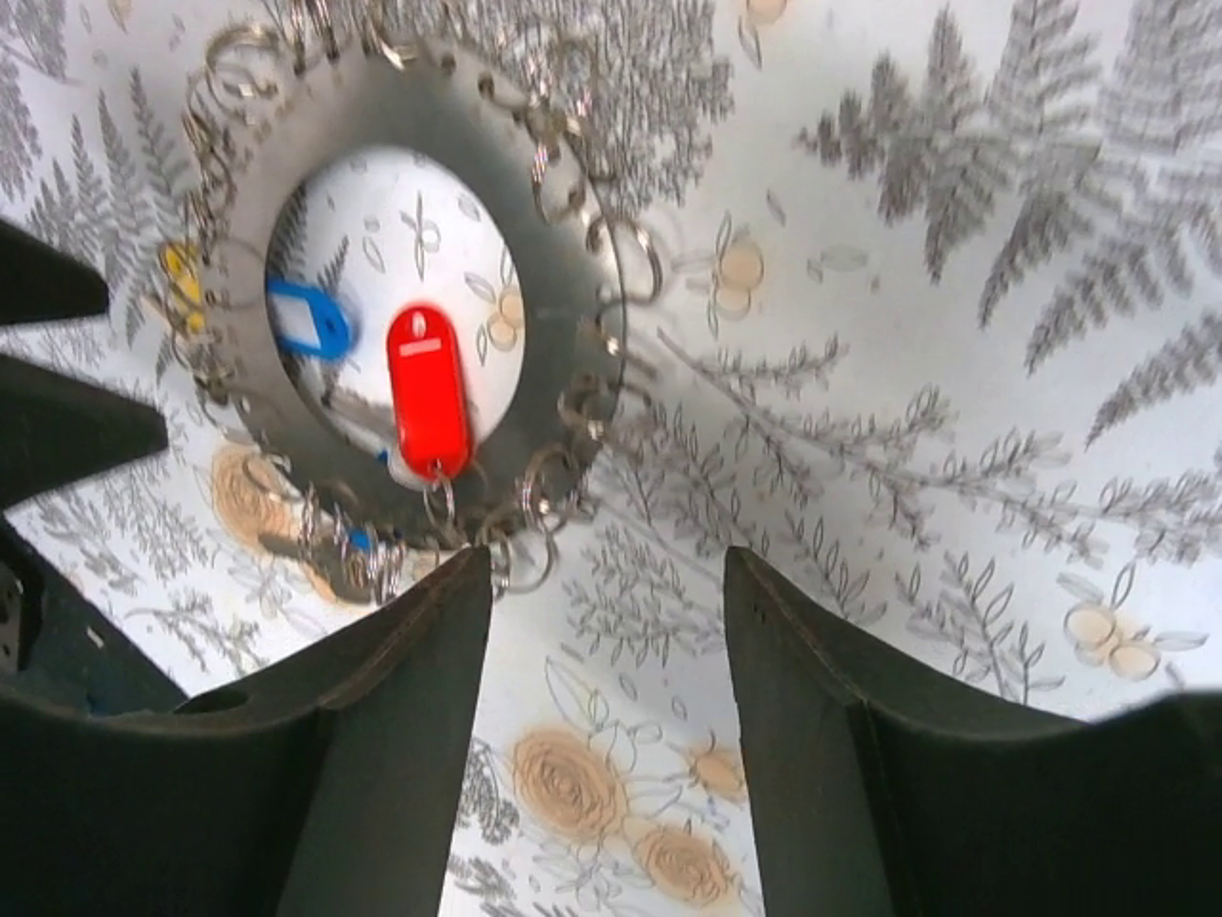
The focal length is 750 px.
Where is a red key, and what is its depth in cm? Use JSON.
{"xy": [422, 342], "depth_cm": 20.6}
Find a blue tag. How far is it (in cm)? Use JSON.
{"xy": [325, 339], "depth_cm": 22.0}
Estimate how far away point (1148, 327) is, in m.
0.14
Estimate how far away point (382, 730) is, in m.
0.08
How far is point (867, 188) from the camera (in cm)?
15.0
